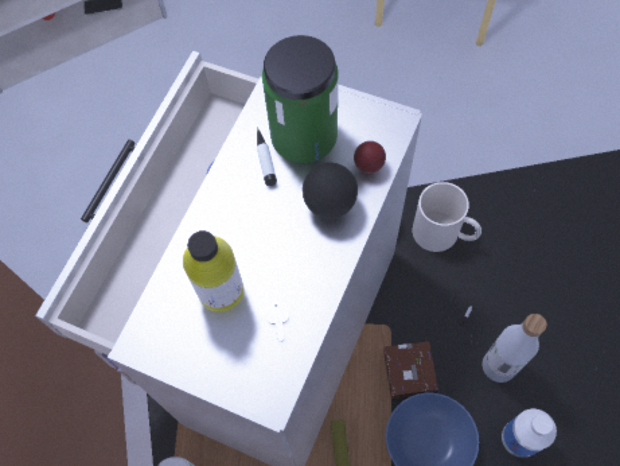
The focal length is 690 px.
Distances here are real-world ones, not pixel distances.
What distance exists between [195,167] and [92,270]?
0.215m

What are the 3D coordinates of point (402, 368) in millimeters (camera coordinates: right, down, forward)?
(160, 234, 1177)

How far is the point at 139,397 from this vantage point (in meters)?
2.060

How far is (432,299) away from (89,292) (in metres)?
0.640

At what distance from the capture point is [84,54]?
8.714ft

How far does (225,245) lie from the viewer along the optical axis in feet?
2.385

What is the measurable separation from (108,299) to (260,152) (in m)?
0.280

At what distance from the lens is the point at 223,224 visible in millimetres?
850

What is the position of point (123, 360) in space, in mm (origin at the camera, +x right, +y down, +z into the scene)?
(-216, 147, 775)

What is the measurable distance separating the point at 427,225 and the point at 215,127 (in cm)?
43.2

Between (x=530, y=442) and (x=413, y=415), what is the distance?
0.197m

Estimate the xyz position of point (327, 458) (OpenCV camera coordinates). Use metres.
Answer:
(0.030, 0.382, 1.140)

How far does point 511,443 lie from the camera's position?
1.102 meters

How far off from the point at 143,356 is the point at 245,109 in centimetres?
35.5

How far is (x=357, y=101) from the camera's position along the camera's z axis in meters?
0.924

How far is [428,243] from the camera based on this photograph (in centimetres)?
128.1

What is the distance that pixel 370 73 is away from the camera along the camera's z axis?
257.0cm

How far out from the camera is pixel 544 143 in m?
2.415
